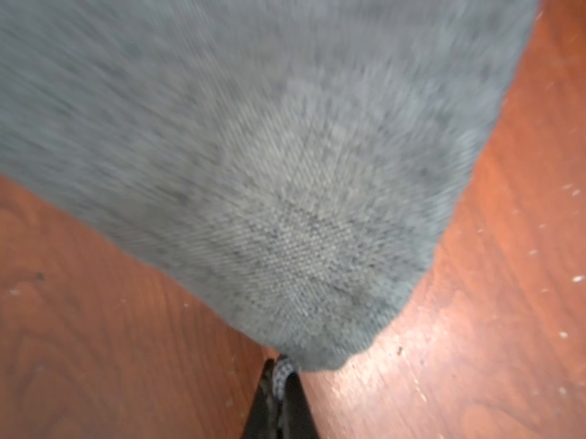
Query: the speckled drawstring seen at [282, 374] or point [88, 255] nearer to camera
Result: speckled drawstring seen at [282, 374]
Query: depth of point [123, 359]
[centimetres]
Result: 10.3
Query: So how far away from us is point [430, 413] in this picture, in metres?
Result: 0.115
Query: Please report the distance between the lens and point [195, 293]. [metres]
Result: 0.110
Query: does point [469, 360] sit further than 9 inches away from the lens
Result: no
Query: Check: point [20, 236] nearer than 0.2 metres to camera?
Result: yes
